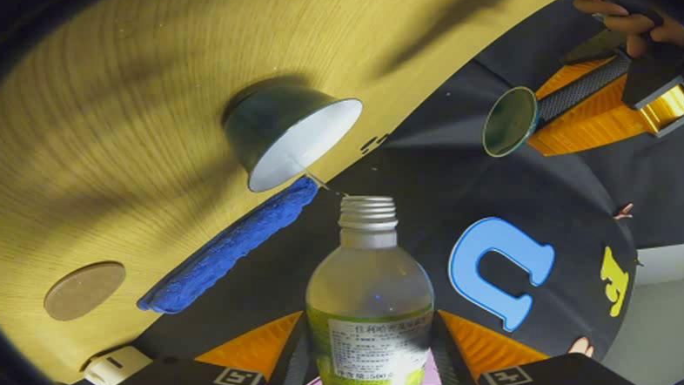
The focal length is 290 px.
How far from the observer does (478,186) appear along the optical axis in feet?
1.687

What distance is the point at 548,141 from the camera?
0.330 feet

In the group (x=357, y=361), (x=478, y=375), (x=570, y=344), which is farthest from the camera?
(x=570, y=344)

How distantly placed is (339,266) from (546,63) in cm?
63.6

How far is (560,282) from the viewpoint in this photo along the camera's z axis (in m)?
0.455

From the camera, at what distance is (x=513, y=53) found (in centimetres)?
44.3

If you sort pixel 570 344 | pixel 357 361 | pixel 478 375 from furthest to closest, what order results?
pixel 570 344, pixel 357 361, pixel 478 375

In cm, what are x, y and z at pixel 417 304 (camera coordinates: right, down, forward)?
(3.3, 5.7, 11.3)

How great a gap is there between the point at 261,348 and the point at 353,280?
52 mm

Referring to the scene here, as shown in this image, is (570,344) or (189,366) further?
(570,344)

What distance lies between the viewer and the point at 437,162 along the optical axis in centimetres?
53.9

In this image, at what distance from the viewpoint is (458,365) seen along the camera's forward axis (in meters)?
0.075

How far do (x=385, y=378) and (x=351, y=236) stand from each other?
0.286 ft

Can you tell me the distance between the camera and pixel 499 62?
0.463 m

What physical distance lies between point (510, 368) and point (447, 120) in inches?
21.37

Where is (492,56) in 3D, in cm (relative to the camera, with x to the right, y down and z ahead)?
(31.2, -34.5, 46.6)

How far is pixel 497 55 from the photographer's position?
0.461m

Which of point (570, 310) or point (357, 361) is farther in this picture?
point (570, 310)

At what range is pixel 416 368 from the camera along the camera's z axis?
117 millimetres

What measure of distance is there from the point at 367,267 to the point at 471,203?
1.566 feet

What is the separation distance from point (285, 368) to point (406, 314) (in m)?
0.060

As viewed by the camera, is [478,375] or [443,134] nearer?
[478,375]

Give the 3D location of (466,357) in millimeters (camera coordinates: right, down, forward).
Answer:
(45, 70, 78)
